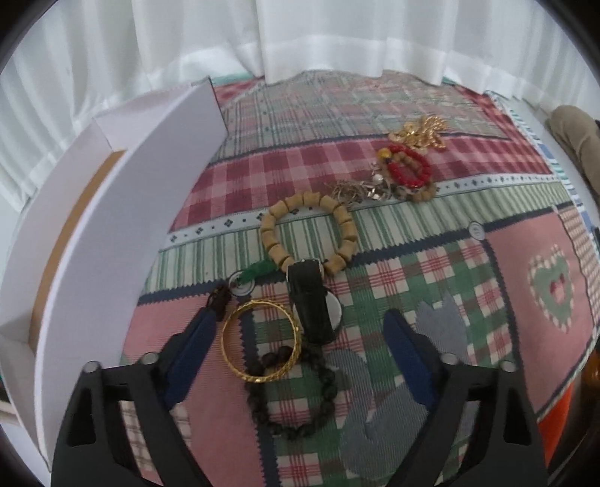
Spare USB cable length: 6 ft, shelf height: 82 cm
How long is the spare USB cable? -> The spare USB cable is 6 ft long.
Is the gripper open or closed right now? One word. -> Open
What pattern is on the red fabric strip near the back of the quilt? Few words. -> Red and white checks
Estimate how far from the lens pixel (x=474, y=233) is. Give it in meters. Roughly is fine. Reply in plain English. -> Around 0.19m.
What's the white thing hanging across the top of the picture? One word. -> Curtain
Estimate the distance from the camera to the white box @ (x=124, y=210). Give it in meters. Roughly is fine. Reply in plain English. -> It's about 0.16m away.
